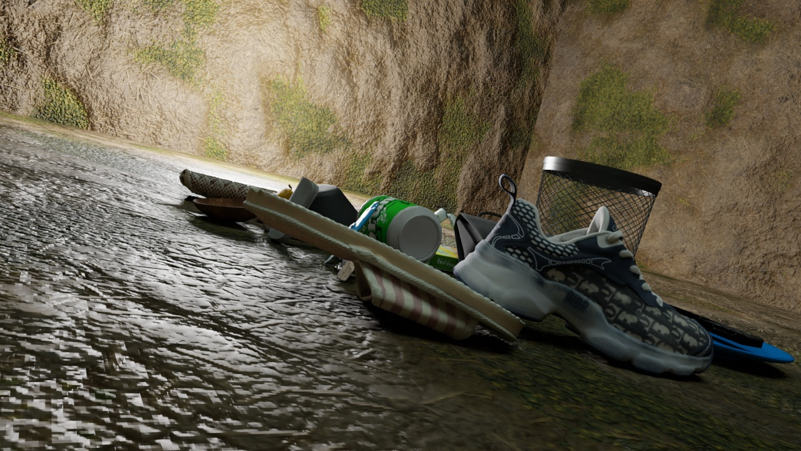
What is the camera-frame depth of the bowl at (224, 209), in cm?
80.6
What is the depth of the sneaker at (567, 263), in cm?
57.2
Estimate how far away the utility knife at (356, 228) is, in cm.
75.6
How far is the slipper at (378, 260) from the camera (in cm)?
49.6
